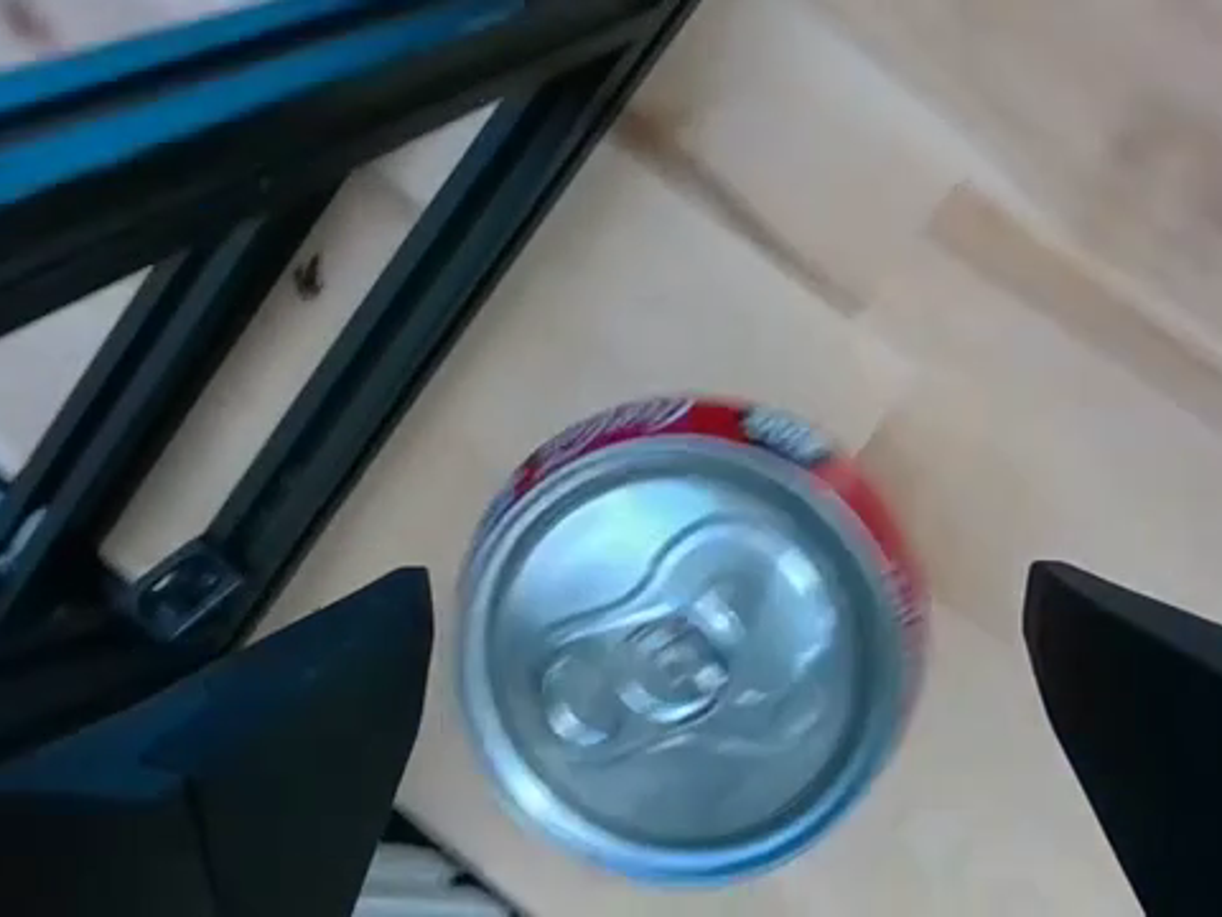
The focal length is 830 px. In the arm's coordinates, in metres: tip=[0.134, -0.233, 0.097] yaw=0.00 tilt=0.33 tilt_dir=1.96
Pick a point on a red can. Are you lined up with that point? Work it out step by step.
Red can: at (686, 640)
Going straight down, the gripper lands at: (728, 609)
Gap right in the image ≈ -0.005 m
Gap up in the image ≈ -0.002 m
Image right, in the arm's axes = (cos(yaw), sin(yaw)) = (cos(0.00), sin(0.00)) = (1.000, 0.000)
Image up, in the arm's axes = (-sin(yaw), cos(yaw)) = (0.000, 1.000)
Move = gap right × image right + gap up × image up = -0.005 × (1.000, 0.000) + (-0.002) × (0.000, 1.000) = (-0.005, -0.002) m
Target = tip + move = (0.134, -0.233) + (-0.005, -0.002) = (0.129, -0.235) m
Distance to move = √((-0.005)² + (-0.002)²) = 0.005 m
Lined up (within 0.02 m)? 0.005 < 0.02, so yes
